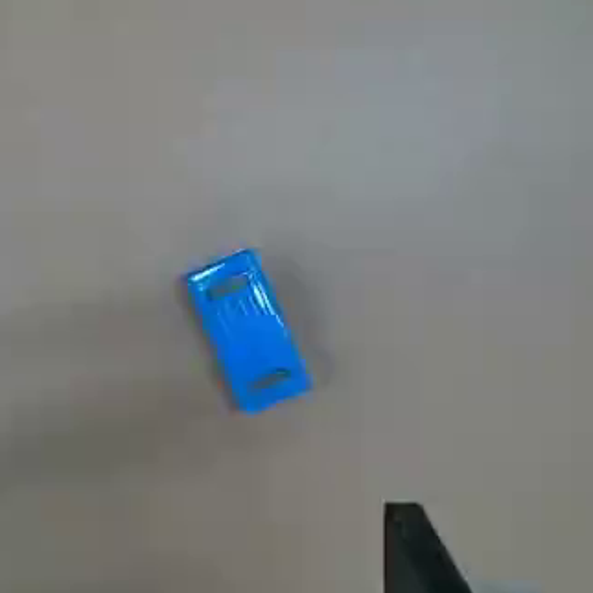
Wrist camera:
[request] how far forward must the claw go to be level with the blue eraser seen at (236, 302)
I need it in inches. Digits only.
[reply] 13.2
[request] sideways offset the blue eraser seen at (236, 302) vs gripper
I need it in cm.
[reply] 1.9 to the right
